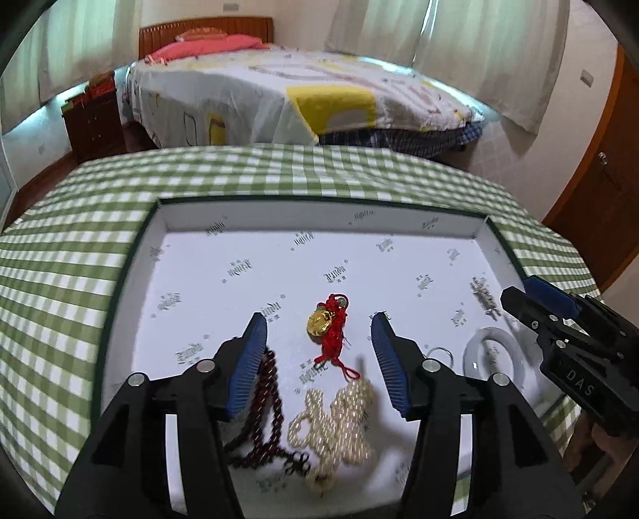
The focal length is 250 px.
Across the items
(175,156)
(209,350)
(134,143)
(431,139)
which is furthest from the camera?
(134,143)

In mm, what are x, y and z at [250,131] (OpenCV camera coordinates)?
(-124, -225, 388)

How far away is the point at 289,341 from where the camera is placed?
0.146 metres

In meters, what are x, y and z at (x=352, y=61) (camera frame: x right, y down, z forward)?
(0.186, -1.128, 1.077)

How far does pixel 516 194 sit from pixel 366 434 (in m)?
1.697

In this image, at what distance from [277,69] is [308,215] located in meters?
0.511

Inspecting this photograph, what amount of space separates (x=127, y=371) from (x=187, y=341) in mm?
48

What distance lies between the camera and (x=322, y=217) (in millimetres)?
203

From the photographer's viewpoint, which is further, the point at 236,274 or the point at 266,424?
the point at 236,274

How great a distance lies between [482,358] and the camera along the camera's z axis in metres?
0.152

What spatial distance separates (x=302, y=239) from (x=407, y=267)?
92 millimetres

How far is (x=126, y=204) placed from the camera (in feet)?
0.660

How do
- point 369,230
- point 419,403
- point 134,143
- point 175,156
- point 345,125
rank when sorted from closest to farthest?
point 419,403, point 369,230, point 175,156, point 345,125, point 134,143

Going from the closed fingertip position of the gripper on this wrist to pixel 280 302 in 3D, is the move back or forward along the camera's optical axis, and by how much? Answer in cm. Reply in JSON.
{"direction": "forward", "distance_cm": 3.3}

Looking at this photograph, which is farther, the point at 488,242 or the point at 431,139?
the point at 431,139

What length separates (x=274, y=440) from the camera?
0.333 feet

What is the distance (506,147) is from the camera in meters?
1.075

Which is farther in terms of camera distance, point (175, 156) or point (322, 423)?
point (175, 156)

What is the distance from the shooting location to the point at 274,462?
9.5 centimetres

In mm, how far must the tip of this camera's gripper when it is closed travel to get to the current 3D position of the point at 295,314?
33

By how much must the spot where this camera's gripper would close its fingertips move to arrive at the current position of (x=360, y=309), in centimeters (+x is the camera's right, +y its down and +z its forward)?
(2.9, 0.2, 3.8)

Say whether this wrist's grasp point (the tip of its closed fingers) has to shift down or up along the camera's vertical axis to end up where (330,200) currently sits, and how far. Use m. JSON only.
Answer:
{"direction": "up", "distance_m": 0.081}

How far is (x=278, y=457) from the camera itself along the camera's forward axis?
0.097m

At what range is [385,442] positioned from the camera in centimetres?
11.1

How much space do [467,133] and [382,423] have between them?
139.6 centimetres

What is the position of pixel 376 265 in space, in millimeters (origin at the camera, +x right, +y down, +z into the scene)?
(46, 6, 197)

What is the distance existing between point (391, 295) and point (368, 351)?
1.96 inches
